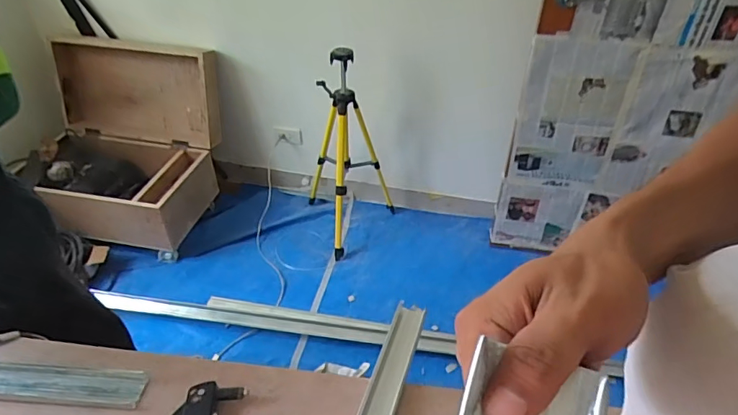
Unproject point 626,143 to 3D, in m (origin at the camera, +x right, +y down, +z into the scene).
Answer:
(0.859, -0.215, 1.594)

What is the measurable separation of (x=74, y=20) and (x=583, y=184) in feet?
7.077

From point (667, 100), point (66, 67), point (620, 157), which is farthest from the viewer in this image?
point (66, 67)

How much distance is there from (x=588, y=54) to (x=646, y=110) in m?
0.284

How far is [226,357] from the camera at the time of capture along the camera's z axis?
1.526 metres

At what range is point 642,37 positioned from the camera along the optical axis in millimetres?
1369

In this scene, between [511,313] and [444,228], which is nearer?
[511,313]

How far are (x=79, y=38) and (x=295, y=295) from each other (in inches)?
55.39

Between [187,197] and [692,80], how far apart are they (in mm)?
1781

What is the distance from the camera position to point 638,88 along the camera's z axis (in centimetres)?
146.1

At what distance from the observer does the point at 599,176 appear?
1.690 m

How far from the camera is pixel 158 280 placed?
1.789 m

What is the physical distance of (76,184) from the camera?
192.4 centimetres

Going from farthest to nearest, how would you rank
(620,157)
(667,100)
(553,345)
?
1. (620,157)
2. (667,100)
3. (553,345)

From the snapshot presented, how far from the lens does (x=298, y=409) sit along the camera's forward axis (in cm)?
70.3

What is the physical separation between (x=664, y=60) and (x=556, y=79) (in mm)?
299

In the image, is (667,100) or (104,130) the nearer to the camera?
(667,100)

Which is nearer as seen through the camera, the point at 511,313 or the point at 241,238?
the point at 511,313

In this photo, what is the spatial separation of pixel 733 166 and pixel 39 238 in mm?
1129

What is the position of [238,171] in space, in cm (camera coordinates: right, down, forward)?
(-62.8, -17.1, 229.7)

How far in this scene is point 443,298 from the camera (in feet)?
5.846

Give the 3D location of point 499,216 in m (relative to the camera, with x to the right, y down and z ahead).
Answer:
(0.515, 0.035, 1.882)

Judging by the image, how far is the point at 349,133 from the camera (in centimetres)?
182.9
